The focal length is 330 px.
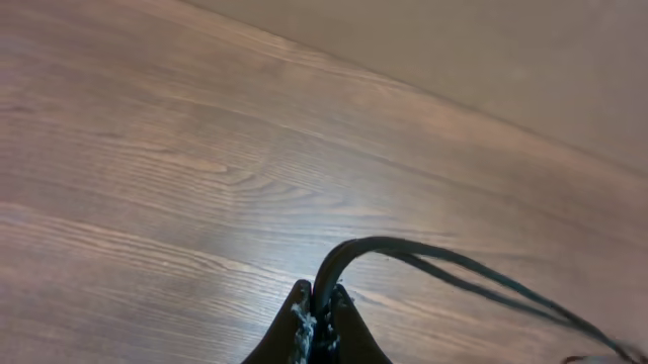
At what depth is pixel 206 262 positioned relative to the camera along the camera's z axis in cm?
42.2

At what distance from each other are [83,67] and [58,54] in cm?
3.7

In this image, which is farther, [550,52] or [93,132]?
[550,52]

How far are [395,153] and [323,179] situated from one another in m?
0.139

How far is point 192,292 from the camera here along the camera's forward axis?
40.7cm

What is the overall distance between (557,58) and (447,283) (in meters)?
0.385

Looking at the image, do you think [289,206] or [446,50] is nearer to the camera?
[289,206]

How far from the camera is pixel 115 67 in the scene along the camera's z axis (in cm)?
47.1

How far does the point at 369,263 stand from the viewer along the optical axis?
482mm

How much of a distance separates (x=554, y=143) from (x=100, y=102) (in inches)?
31.95

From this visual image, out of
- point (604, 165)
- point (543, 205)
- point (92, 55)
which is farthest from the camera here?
point (604, 165)

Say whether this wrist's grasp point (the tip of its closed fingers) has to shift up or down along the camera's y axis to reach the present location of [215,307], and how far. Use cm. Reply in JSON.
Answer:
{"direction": "down", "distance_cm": 12.3}

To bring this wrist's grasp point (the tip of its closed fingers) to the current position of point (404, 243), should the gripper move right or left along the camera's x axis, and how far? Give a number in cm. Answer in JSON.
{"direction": "right", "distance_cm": 12.3}

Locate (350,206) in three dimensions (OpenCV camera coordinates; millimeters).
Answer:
(39, 37, 502)

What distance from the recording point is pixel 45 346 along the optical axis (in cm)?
35.3

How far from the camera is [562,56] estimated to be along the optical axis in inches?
19.38

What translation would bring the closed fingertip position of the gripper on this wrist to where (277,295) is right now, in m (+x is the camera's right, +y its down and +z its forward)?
(-0.061, 0.116, 0.339)

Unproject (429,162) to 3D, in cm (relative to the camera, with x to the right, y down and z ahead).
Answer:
(18.1, -3.5, 56.9)

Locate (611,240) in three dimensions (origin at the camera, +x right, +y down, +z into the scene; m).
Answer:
(0.552, 0.111, 0.629)

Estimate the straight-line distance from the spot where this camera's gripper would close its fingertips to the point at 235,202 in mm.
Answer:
382

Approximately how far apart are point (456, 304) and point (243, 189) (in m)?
0.363

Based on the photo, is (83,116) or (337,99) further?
(337,99)

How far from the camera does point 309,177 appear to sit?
49.8 cm

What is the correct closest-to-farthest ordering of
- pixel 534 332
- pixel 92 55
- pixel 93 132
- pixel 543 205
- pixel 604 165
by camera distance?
pixel 93 132
pixel 92 55
pixel 534 332
pixel 543 205
pixel 604 165

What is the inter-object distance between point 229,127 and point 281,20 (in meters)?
0.204

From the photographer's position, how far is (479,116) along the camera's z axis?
0.634 meters

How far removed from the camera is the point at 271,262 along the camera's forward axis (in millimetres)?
445
